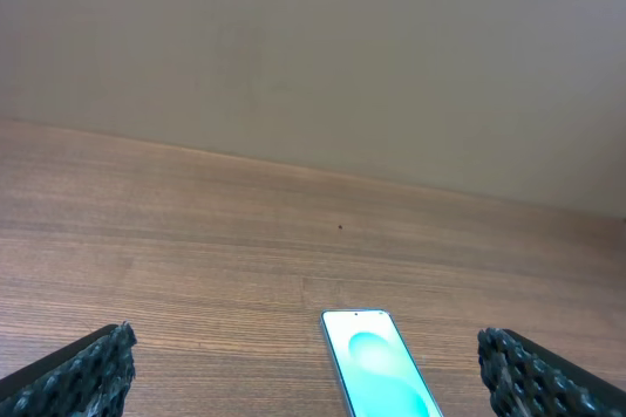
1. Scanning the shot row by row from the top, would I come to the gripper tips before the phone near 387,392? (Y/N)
Y
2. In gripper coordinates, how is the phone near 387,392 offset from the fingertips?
5.6cm to the right / 17.6cm down / 12.5cm forward
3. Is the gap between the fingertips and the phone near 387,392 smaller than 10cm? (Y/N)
N
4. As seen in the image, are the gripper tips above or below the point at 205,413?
above
